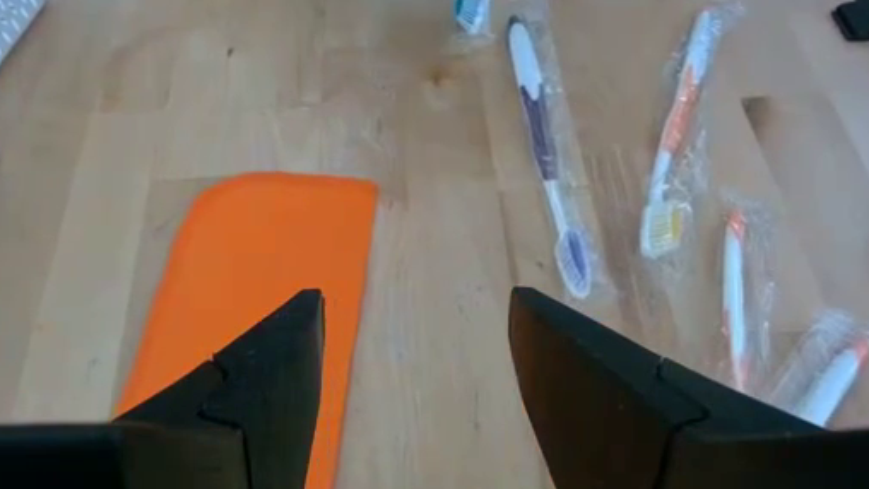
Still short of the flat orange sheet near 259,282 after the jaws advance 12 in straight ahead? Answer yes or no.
No
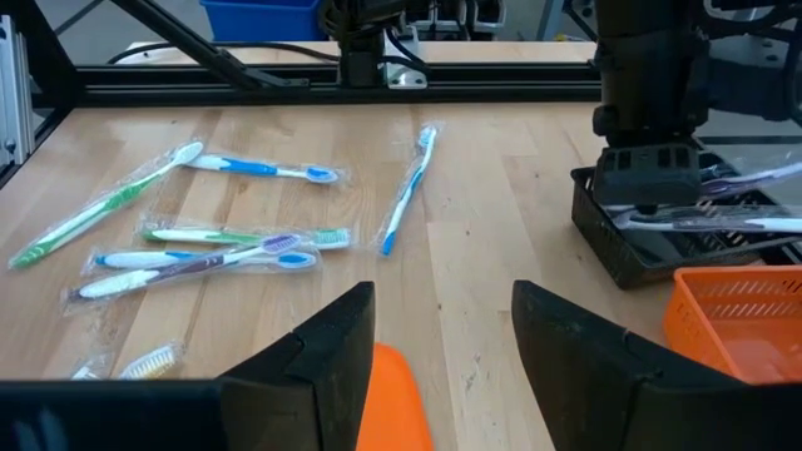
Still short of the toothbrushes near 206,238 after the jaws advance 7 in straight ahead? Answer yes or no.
Yes
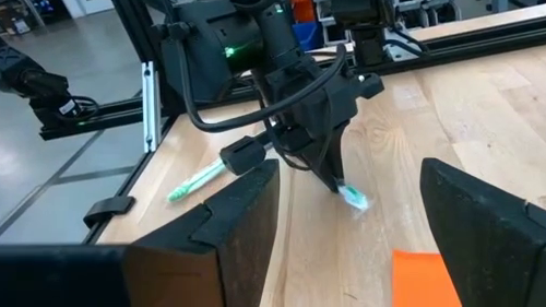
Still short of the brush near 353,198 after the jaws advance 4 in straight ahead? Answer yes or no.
Yes
